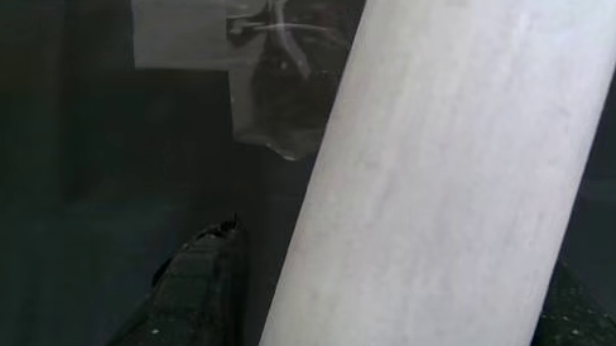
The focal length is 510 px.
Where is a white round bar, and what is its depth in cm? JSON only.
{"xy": [426, 241], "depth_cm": 5.8}
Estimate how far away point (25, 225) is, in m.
0.19
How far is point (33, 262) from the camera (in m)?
0.19
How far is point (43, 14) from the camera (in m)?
0.25
